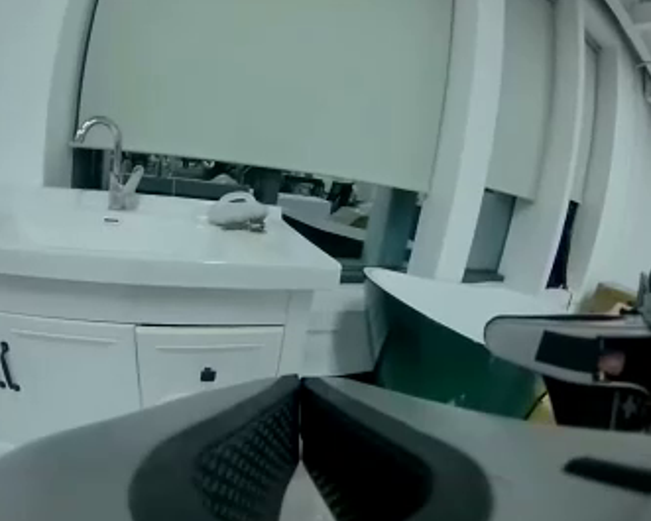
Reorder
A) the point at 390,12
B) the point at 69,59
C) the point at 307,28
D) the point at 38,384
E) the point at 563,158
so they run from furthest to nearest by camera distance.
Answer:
the point at 563,158 > the point at 390,12 > the point at 307,28 > the point at 69,59 > the point at 38,384

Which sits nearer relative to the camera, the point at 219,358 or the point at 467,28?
the point at 219,358

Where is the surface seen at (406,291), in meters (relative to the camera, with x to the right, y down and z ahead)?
(0.340, 0.135, 1.248)

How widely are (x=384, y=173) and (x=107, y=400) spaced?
130.9 cm

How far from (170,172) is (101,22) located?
650 millimetres

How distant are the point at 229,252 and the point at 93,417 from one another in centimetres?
49.4

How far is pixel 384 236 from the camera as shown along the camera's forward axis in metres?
1.815

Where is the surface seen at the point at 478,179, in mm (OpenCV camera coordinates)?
(763, -385, 1364)

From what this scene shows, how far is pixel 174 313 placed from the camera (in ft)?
1.677

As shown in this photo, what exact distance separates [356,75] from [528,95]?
1299mm

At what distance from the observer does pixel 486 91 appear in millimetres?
1238

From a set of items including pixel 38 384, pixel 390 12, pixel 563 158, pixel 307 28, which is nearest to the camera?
pixel 38 384

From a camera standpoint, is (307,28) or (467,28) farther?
(467,28)

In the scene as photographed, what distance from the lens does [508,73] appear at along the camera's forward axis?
1.474 metres

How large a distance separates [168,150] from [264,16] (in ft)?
2.140

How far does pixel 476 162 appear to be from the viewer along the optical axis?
1.328 metres

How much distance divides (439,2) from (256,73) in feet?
3.476

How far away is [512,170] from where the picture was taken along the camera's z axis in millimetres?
1694

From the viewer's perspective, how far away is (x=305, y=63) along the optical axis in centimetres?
104.2

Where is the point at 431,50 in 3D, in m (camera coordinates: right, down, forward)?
(0.546, -1.020, 1.228)

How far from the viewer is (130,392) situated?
0.528 meters

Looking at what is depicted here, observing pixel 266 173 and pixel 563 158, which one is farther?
pixel 563 158

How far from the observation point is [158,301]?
1.612 feet
